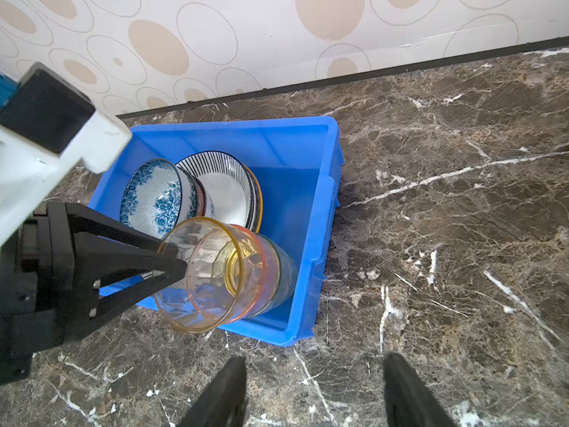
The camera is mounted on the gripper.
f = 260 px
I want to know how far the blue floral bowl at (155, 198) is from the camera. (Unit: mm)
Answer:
Approximately 399 millimetres
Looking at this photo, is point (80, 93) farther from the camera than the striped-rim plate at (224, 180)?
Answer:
Nope
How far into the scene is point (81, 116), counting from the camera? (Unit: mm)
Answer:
Approximately 151 millimetres
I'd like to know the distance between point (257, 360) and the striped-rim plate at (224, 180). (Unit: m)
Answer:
Approximately 0.248 metres
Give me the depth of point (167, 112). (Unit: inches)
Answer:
Approximately 24.6 inches
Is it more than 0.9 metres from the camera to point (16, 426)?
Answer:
Nope
